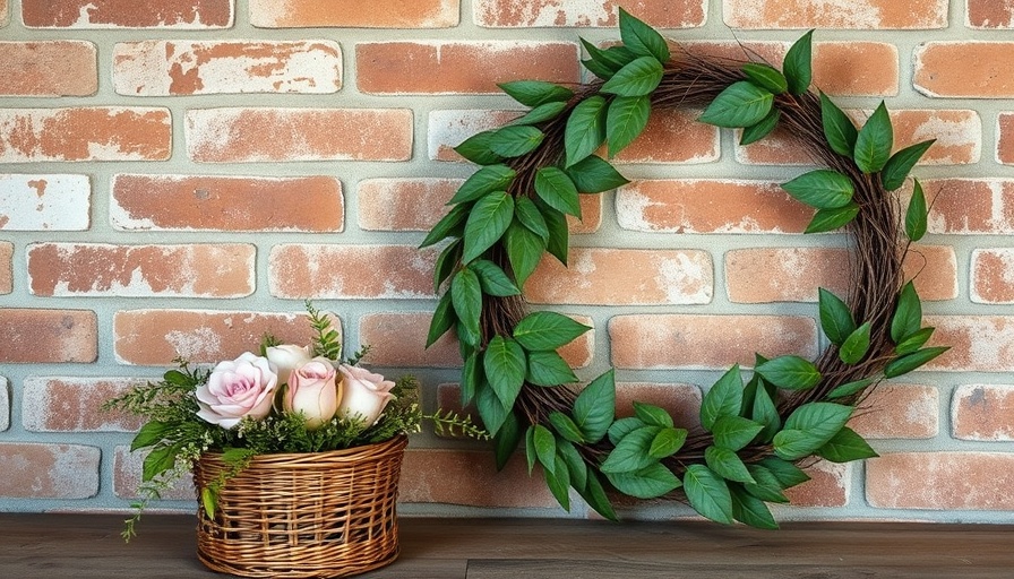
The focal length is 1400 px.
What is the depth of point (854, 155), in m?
1.215
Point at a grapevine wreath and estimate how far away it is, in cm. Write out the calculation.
Position in the image: (730, 407)
Endpoints: (422, 244), (920, 308)
Apparent size = √((920 − 422)² + (308 − 244)²) = 502 px
Actual size ≈ 43.9 cm
Depth = focal length × actual size ÷ apparent size = 1400 × 43.9 ÷ 502 = 122.4 cm
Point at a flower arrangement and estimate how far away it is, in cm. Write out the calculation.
Position in the image: (271, 411)
Endpoints: (135, 438), (467, 417)
Apparent size = √((467 − 135)² + (438 − 417)²) = 333 px
Actual size ≈ 27.0 cm
Depth = focal length × actual size ÷ apparent size = 1400 × 27.0 ÷ 333 = 113.5 cm
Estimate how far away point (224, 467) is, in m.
1.110
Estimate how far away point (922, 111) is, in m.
1.275
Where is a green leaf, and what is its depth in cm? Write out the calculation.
Position in the image: (466, 305)
Endpoints: (464, 268), (470, 345)
Apparent size = √((470 − 464)² + (345 − 268)²) = 77 px
Actual size ≈ 6.7 cm
Depth = focal length × actual size ÷ apparent size = 1400 × 6.7 ÷ 77 = 121.8 cm
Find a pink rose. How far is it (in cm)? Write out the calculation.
Position in the image: (238, 390)
Endpoints: (198, 415), (272, 370)
Apparent size = √((272 − 198)² + (415 − 370)²) = 87 px
Actual size ≈ 6.9 cm
Depth = focal length × actual size ÷ apparent size = 1400 × 6.9 ÷ 87 = 111.0 cm
